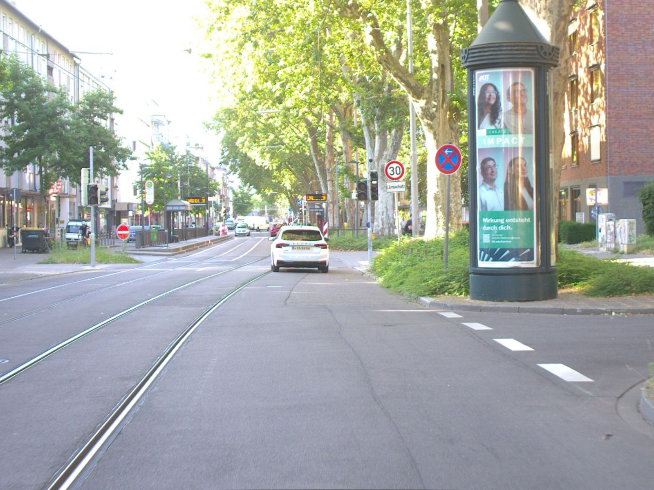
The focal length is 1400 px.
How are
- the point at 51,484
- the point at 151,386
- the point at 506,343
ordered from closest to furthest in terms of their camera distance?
the point at 51,484, the point at 151,386, the point at 506,343

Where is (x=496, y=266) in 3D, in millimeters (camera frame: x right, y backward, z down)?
(2920, -24118, 369)

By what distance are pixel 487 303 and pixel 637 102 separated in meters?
47.8

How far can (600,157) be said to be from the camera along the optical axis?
7318 cm

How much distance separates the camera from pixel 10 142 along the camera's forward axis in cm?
7411

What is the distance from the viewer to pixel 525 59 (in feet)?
77.9

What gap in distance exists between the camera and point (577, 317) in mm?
21252

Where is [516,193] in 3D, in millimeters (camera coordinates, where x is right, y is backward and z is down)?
(3232, -23950, -878)

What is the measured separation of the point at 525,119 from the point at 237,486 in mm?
16807

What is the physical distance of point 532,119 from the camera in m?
23.9

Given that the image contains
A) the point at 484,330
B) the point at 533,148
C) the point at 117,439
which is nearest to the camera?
the point at 117,439

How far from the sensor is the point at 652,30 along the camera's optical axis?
226 feet

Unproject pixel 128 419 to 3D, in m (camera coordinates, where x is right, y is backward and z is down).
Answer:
(-1.56, -11.00, 1.36)

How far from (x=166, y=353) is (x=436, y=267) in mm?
13937

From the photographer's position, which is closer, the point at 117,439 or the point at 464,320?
the point at 117,439

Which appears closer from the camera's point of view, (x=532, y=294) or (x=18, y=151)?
(x=532, y=294)

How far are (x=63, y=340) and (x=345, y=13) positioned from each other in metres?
23.3

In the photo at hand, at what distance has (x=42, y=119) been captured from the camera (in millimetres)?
73599

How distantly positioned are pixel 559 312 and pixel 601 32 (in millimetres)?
52210

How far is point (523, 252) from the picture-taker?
2392 centimetres

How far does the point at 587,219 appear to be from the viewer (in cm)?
7005

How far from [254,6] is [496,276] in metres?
20.8

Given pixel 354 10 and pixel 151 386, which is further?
pixel 354 10
